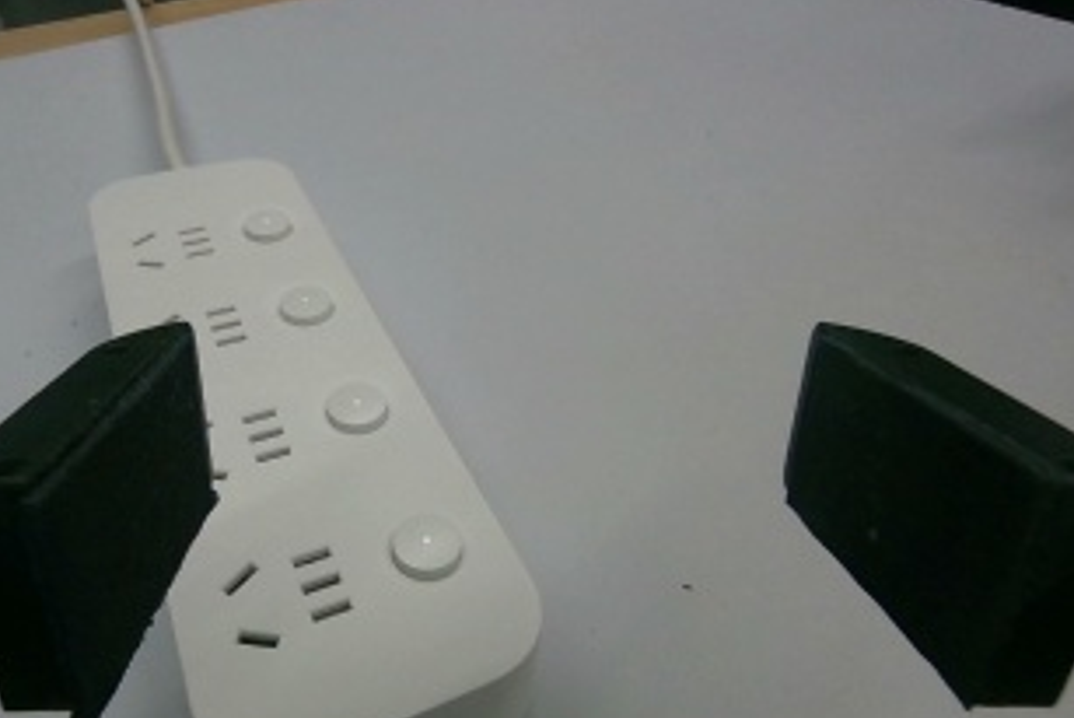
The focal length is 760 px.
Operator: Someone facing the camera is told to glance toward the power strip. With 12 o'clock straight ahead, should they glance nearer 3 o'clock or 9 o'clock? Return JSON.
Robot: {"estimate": "3 o'clock"}
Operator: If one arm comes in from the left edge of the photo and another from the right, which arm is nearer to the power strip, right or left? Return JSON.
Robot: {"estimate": "left"}
